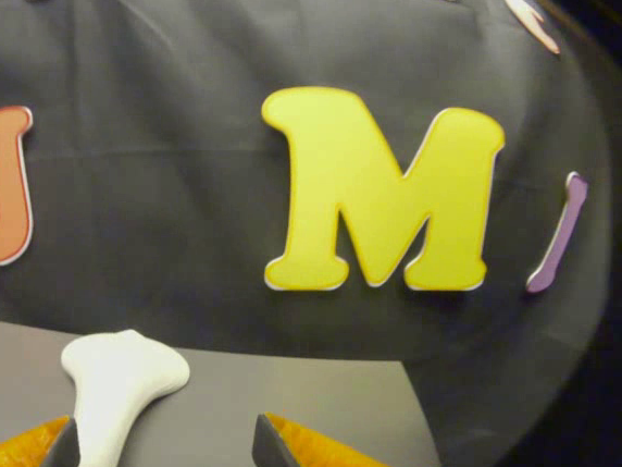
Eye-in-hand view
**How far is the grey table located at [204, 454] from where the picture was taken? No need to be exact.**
about 20 cm

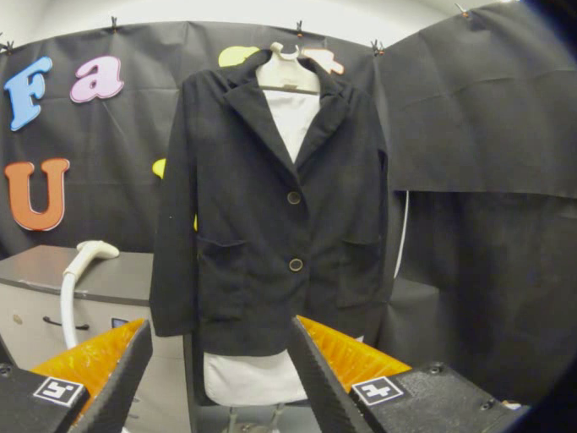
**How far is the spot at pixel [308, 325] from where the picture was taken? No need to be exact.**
about 14 cm

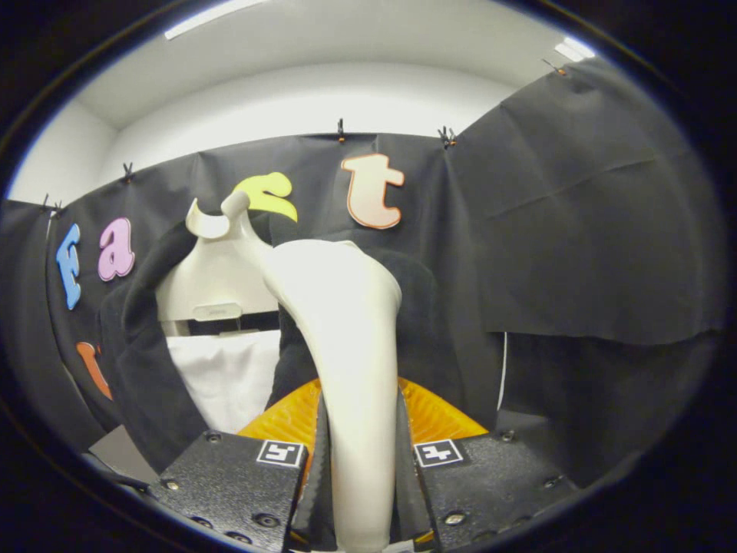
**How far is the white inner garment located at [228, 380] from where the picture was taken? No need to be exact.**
about 15 cm

